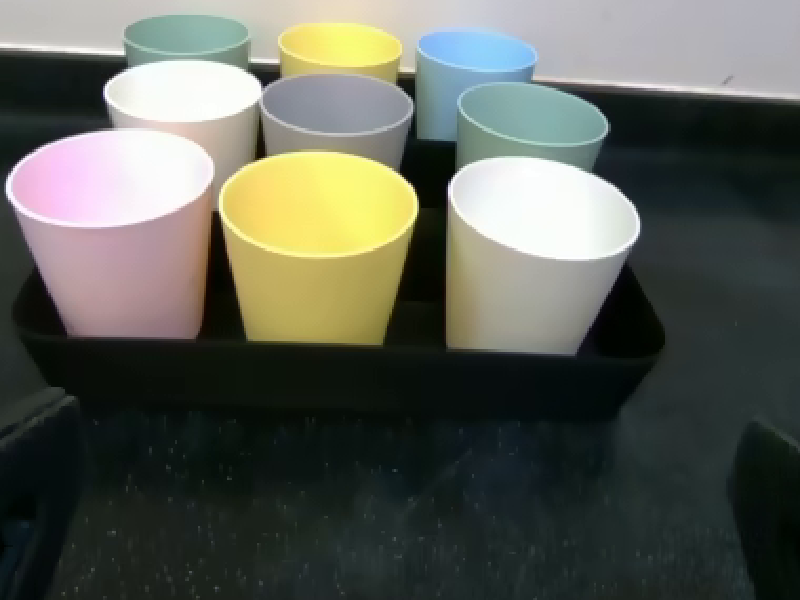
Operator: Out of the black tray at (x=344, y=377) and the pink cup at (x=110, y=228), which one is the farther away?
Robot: The black tray.
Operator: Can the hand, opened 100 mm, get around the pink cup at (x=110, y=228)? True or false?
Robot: True.
